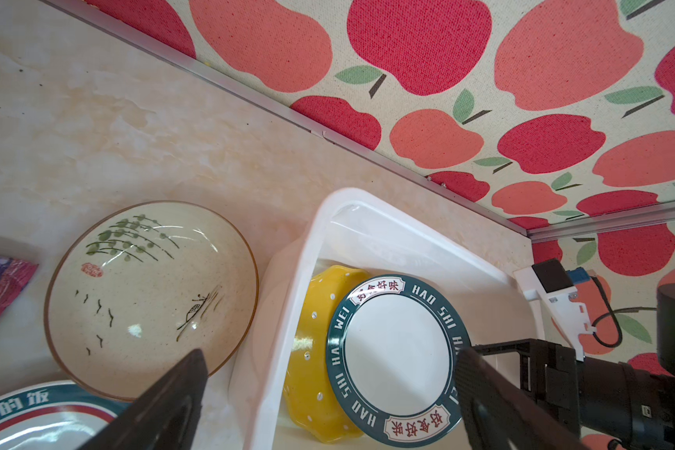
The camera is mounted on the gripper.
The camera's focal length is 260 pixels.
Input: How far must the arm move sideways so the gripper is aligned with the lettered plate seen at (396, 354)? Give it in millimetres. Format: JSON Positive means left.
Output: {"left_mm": -71}
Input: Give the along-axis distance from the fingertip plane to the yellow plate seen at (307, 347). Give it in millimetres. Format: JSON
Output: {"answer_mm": 137}
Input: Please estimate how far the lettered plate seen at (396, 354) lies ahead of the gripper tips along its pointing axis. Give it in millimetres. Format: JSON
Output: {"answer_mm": 131}
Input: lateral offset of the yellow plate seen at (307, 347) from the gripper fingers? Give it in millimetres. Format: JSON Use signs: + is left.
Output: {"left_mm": 28}
